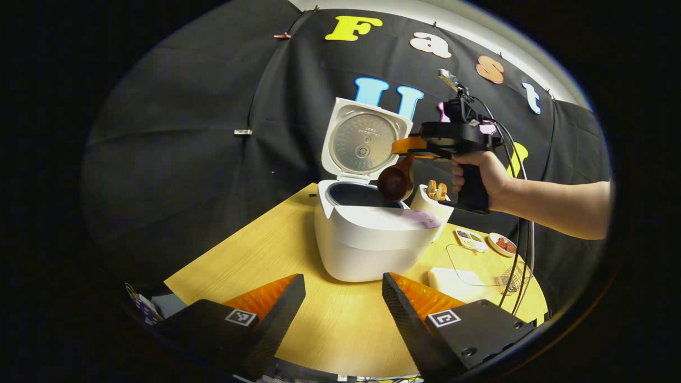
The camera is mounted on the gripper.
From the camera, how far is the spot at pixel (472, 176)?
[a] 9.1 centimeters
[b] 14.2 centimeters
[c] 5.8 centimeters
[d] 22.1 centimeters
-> [d]
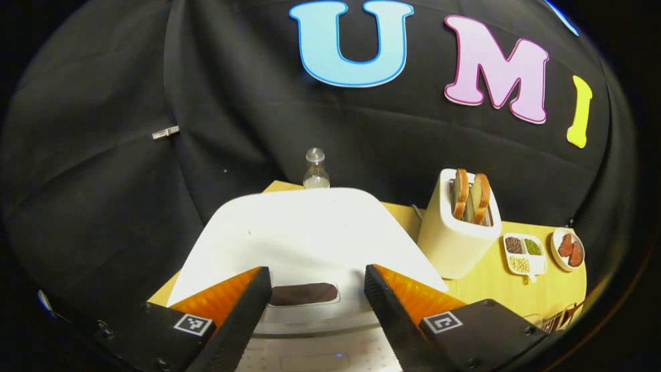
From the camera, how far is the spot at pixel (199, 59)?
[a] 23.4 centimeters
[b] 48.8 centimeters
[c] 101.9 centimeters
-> [b]
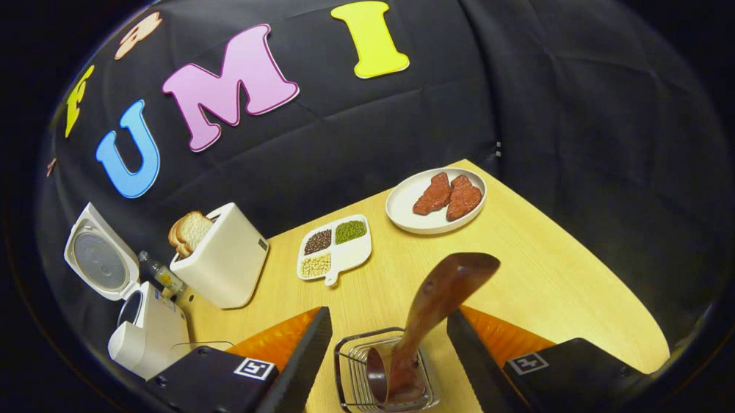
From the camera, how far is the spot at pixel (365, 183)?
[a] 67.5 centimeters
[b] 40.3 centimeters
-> [a]
